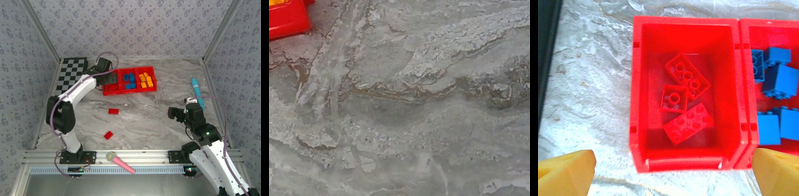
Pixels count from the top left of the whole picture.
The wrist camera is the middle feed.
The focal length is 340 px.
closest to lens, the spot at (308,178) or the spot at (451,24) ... spot at (308,178)
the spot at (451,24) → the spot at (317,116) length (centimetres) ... 15
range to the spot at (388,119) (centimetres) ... 30
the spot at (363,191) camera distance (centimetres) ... 27
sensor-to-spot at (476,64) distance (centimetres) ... 31
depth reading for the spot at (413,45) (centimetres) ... 33
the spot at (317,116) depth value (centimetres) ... 31
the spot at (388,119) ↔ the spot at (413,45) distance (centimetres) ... 8
